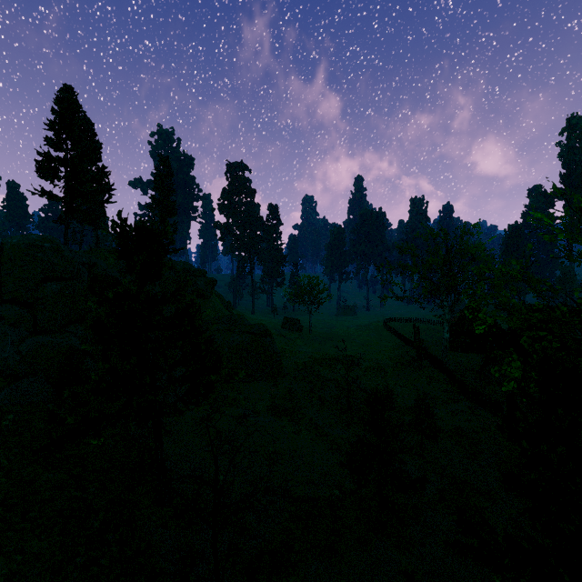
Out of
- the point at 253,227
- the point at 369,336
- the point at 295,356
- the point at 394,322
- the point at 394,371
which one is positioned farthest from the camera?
the point at 253,227

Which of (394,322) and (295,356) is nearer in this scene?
(295,356)

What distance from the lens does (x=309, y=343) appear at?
4428 cm

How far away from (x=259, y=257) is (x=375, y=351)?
45564 mm

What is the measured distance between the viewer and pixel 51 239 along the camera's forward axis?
821 inches

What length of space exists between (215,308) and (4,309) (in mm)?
24615

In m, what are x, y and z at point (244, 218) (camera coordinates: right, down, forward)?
(-12.38, -19.11, 76.94)

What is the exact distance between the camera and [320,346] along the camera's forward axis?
43.5 meters

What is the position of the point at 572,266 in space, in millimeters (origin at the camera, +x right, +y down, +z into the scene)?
(75985, -6506, 78562)

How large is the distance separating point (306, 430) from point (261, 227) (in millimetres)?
64072

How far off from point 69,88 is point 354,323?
6515cm

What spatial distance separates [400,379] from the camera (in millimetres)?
31797

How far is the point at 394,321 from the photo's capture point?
225 ft

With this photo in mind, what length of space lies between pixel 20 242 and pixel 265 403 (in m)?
20.9

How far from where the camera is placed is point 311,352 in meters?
39.8

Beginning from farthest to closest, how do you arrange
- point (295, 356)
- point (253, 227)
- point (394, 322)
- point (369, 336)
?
point (253, 227) > point (394, 322) > point (369, 336) > point (295, 356)

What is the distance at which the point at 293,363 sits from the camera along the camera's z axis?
113 feet

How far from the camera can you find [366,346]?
44.5 m

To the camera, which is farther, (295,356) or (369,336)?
(369,336)

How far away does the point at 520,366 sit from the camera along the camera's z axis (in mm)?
8578

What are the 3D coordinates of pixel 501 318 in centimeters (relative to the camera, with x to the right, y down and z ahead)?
(635, 84, 878)

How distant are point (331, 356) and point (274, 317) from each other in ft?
131
